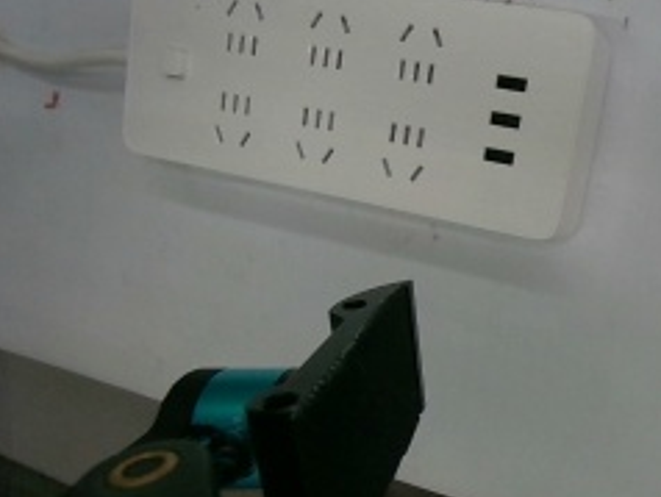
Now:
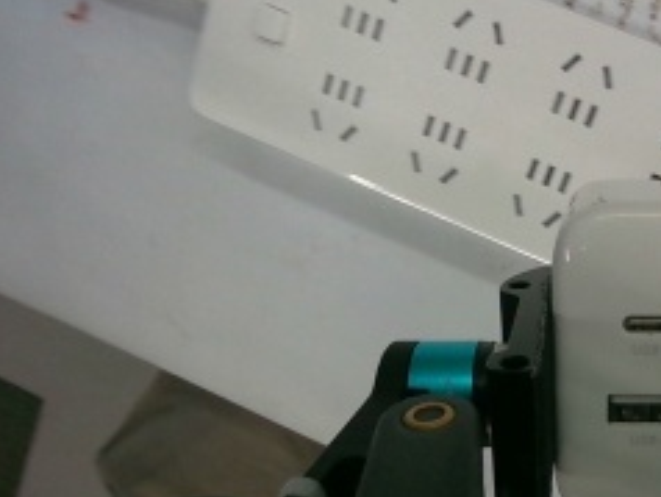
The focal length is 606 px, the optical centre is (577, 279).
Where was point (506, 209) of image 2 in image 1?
[378, 173]
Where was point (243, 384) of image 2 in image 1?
hidden
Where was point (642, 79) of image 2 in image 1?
[466, 31]
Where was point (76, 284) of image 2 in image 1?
[72, 333]
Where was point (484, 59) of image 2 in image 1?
[338, 49]
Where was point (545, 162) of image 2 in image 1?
[401, 123]
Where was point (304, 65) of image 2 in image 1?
[203, 90]
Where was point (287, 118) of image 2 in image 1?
[196, 137]
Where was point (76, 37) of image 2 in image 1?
[52, 122]
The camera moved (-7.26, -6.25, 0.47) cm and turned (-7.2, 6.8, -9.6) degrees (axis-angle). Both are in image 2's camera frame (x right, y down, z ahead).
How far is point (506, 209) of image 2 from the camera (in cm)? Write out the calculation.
Same point in image 1: (378, 173)
Lens distortion: small
Without the rotation = (378, 173) rotated by (7.2, -6.8, 9.6) degrees = (316, 44)
Disparity in x = 316 − 506 = -190 px
Pixels from centre = 316 − 577 = -261 px
Depth = (focal length × move right − pixels from centre × move ahead) ÷ disparity = (606 × (-7.26) − (-261) × 0.47) ÷ (-190) = (-4399.56 − (-122.67)) ÷ (-190) = -4276.89 ÷ (-190) = 22.5 cm
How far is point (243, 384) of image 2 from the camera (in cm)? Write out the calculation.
Same point in image 1: hidden, so can't triangulate
Depth by eye ≈ 28.7 cm
